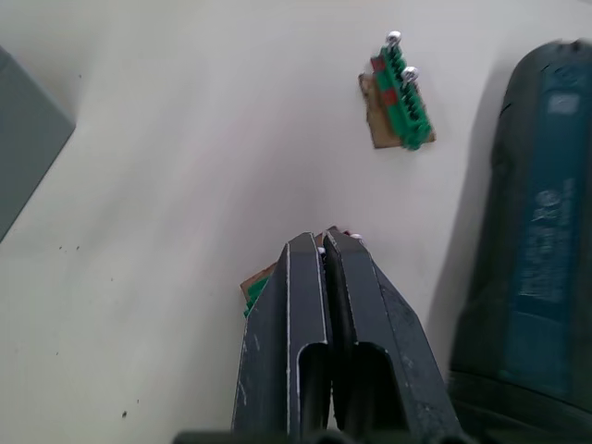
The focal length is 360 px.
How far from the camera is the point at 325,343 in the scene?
0.06 m

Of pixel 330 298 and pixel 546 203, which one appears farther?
pixel 546 203

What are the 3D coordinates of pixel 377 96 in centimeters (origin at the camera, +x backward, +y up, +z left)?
(-15.9, 5.4, -3.6)

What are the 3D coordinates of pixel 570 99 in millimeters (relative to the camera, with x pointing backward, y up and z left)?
(-136, 46, -105)

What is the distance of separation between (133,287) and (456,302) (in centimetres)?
11.5

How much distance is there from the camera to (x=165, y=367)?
122 millimetres

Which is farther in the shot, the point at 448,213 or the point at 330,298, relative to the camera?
the point at 448,213

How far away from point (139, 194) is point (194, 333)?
60mm

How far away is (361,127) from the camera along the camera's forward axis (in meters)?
0.15

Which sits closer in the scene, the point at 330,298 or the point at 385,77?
the point at 330,298

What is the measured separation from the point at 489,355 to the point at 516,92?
11.0cm

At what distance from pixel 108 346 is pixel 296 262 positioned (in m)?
0.09

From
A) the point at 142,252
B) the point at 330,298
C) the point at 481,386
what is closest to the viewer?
the point at 330,298

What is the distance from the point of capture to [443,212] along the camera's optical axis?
139 millimetres

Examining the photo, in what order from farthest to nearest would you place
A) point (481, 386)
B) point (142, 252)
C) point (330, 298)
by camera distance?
point (142, 252), point (481, 386), point (330, 298)

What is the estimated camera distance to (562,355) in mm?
98

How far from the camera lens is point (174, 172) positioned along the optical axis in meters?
0.15

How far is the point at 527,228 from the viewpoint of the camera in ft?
0.38

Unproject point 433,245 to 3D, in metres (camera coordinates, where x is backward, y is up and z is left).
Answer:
(-0.132, -0.009, -0.050)

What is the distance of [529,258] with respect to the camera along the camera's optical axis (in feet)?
0.37

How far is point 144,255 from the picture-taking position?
136 millimetres

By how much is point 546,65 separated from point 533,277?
0.305ft
